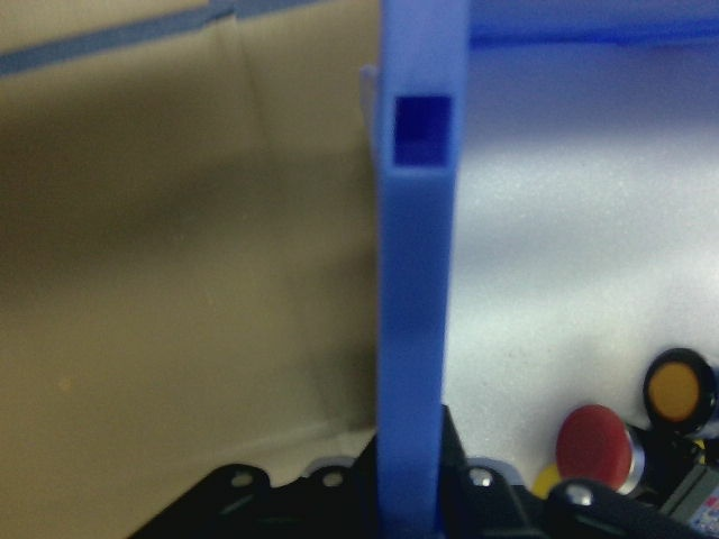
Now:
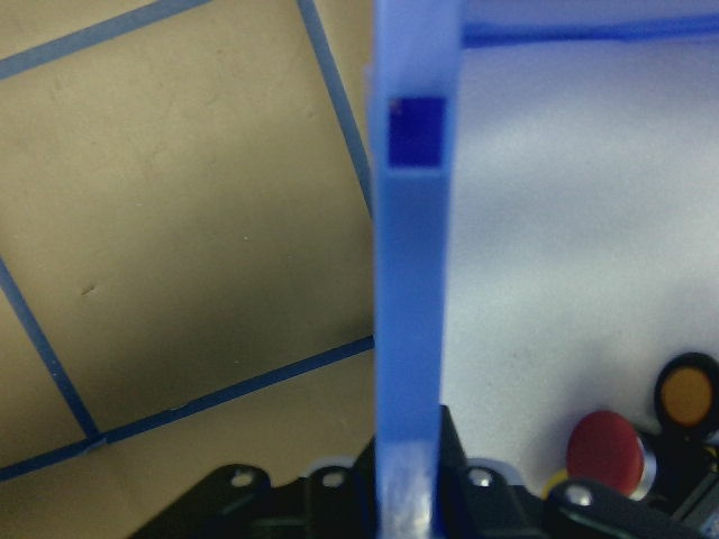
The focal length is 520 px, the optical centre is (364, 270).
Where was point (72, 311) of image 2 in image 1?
out of view
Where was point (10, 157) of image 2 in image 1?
out of view
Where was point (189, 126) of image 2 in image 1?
out of view
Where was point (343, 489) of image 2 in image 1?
on the gripper
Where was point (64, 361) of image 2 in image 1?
out of view
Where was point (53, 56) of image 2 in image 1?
out of view
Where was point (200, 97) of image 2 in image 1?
out of view
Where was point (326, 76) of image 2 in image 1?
out of view
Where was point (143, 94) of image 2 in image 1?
out of view
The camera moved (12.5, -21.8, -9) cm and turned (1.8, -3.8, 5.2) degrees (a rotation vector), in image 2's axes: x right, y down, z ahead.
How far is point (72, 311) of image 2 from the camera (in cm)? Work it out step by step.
In image 1: out of view, so can't triangulate
Depth by eye: about 34.4 cm
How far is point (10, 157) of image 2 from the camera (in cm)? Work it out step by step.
In image 1: out of view, so can't triangulate
Depth by eye: about 31.8 cm
